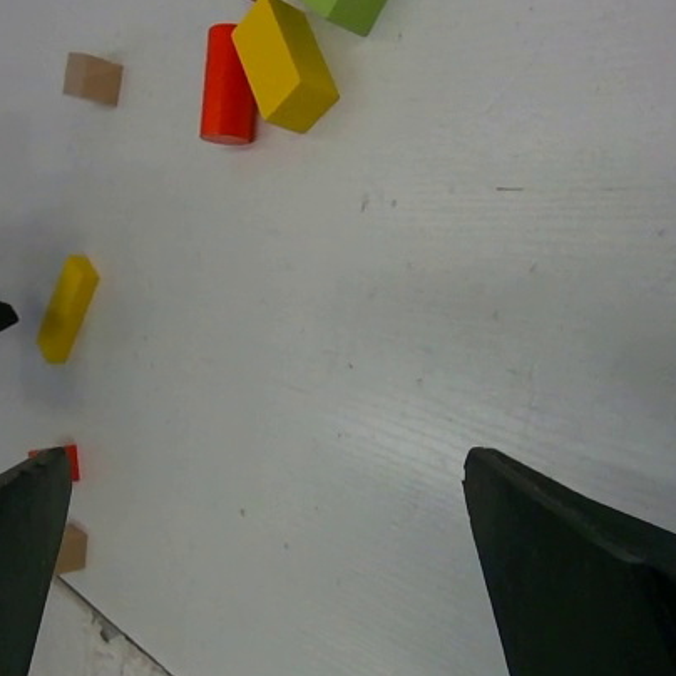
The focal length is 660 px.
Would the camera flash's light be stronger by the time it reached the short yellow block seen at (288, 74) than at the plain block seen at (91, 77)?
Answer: yes
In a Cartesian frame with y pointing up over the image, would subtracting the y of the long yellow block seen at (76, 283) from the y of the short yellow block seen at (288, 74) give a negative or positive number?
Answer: positive
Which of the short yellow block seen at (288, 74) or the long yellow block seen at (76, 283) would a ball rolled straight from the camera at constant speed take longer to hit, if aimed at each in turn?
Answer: the long yellow block
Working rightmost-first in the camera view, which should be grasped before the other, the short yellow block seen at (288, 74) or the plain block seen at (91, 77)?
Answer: the short yellow block
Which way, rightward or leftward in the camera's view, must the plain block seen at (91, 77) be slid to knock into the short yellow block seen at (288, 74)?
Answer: rightward
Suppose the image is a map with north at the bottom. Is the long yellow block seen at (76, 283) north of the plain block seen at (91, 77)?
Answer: yes
